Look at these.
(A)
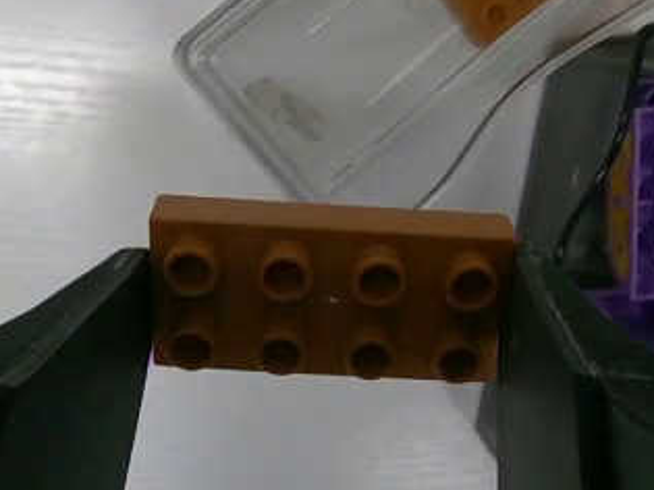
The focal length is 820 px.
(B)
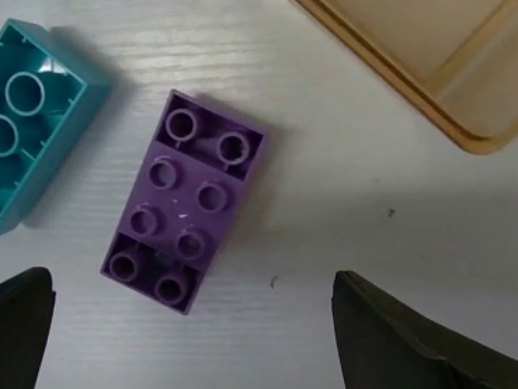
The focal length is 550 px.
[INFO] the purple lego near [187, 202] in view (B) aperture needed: 32 mm
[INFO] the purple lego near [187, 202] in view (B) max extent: 62 mm
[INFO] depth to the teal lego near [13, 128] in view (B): 168 mm
